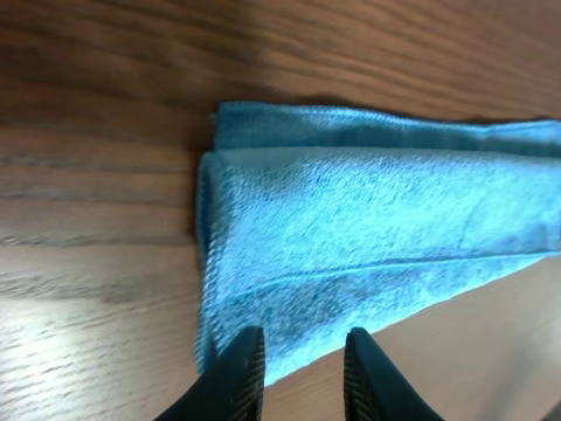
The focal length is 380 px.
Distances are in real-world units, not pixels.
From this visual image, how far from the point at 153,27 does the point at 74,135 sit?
0.038 m

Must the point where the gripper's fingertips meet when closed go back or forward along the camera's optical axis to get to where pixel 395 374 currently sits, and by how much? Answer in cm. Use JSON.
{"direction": "back", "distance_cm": 2.8}

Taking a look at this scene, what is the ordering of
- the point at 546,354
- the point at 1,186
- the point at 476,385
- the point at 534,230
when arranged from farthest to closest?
1. the point at 546,354
2. the point at 476,385
3. the point at 534,230
4. the point at 1,186

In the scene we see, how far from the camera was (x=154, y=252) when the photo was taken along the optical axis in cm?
13.5

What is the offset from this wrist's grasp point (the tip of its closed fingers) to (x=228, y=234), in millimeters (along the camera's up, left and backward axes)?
(26, 22, -33)

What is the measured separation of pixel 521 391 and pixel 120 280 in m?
0.615

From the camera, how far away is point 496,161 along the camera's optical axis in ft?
0.707

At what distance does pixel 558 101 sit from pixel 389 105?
0.195m

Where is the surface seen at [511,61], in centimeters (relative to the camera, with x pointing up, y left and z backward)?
(9.1, -14.0, -22.1)

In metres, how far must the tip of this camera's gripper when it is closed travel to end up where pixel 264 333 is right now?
0.065

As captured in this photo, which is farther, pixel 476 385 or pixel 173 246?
pixel 476 385

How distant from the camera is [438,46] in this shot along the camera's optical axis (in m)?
0.180

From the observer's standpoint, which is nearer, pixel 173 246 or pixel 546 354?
pixel 173 246

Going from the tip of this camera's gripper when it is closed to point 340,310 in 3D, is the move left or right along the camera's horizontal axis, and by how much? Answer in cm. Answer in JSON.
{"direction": "right", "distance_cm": 2.4}

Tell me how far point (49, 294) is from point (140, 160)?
0.162 feet

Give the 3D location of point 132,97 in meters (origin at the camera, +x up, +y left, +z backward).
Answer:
(0.033, 0.043, -0.114)

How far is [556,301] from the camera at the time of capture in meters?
0.471

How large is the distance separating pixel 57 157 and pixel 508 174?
9.19 inches

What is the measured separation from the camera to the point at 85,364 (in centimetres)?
13.5

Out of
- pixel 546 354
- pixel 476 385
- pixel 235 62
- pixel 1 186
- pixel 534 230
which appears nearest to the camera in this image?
pixel 1 186

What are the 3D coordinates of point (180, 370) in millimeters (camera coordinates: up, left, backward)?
(-67, 41, -160)

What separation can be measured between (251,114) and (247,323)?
0.081 metres

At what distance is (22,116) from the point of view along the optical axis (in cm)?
10.1

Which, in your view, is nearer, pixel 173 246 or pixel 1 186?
pixel 1 186

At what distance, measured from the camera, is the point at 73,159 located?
11.1 centimetres

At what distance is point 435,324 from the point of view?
28.6 centimetres

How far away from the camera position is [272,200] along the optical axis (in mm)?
133
